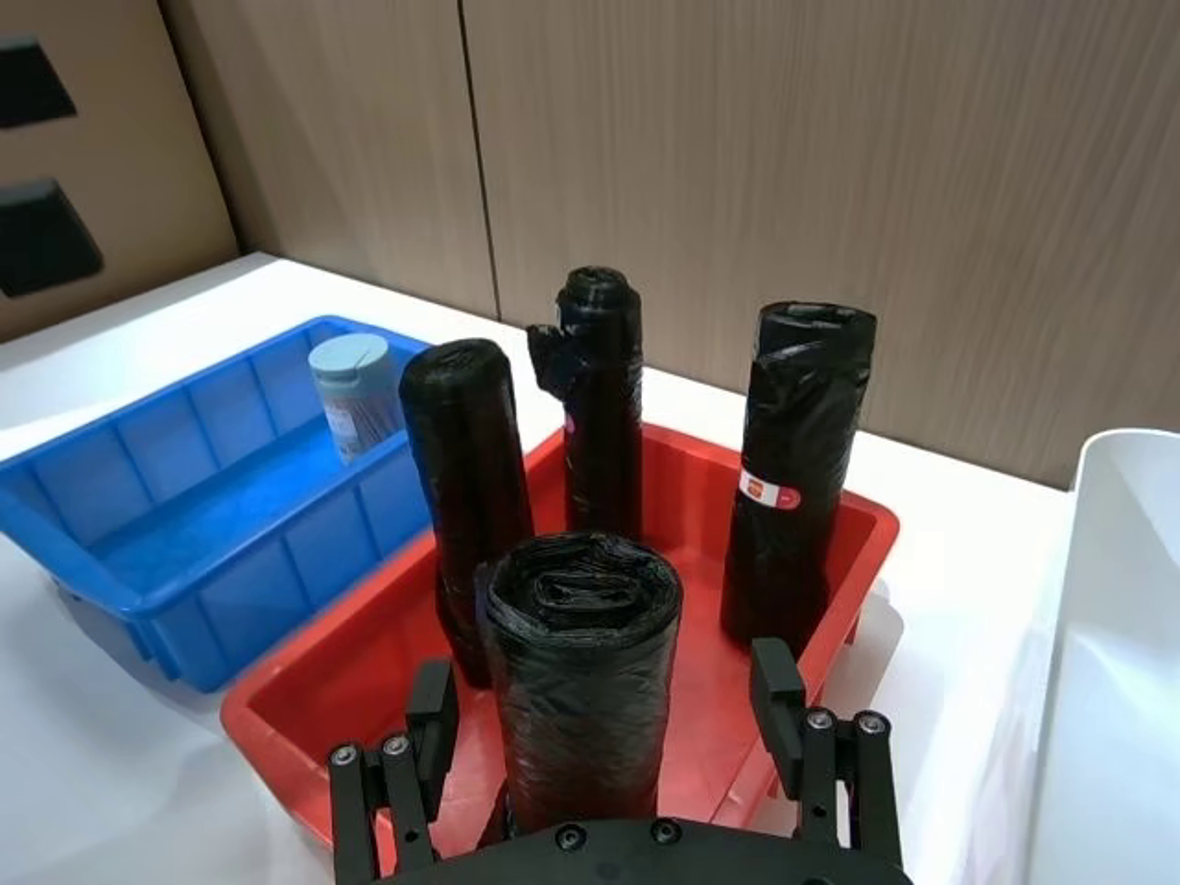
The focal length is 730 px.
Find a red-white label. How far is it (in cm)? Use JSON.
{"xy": [773, 489], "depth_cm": 30.4}
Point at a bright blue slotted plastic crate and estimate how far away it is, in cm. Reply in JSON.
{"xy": [174, 489], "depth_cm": 46.4}
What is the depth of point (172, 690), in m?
0.35
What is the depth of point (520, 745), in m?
0.19
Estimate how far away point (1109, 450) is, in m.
0.30
